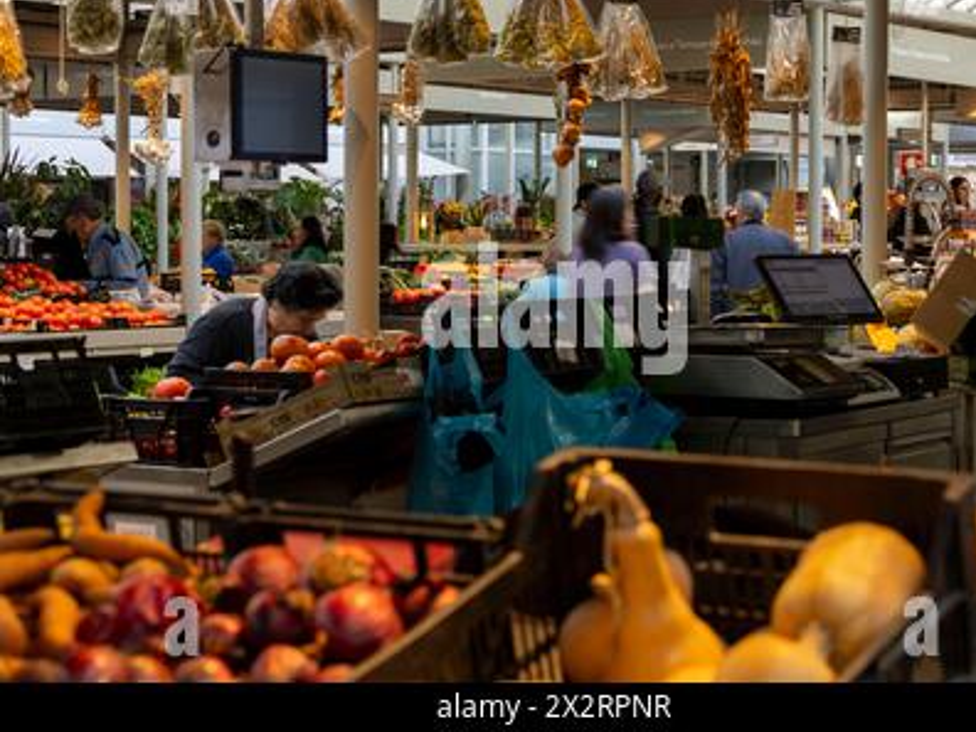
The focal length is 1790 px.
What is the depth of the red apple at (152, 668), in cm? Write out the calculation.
Endpoints: (127, 672), (171, 672)
Physical span ≈ 4.7 cm
Span in pixels = 171 - 127 = 44 px
Distance = focal length × physical span / span in pixels = 1790 × 4.7 / 44 = 191.2 cm
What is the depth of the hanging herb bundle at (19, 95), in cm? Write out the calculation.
Endpoints: (25, 76), (27, 116)
Physical span ≈ 32.0 cm
Span in pixels = √((27 - 25)² + (116 - 76)²) = 40 px
Distance = focal length × physical span / span in pixels = 1790 × 32.0 / 40 = 1432.0 cm
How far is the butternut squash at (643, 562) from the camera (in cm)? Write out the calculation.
Endpoints: (605, 459), (644, 682)
Physical span ≈ 26.0 cm
Span in pixels = √((644 - 605)² + (682 - 459)²) = 226 px
Distance = focal length × physical span / span in pixels = 1790 × 26.0 / 226 = 205.9 cm
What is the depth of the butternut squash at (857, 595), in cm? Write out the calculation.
Endpoints: (911, 542), (833, 668)
Physical span ≈ 17.1 cm
Span in pixels = √((911 - 833)² + (668 - 542)²) = 148 px
Distance = focal length × physical span / span in pixels = 1790 × 17.1 / 148 = 206.8 cm
